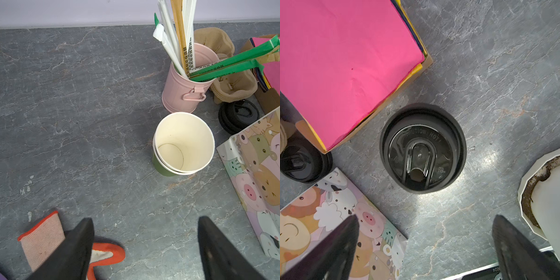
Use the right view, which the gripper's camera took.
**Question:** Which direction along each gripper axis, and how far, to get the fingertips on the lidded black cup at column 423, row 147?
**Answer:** left: 0.2cm, up: 1.5cm, forward: 6.3cm

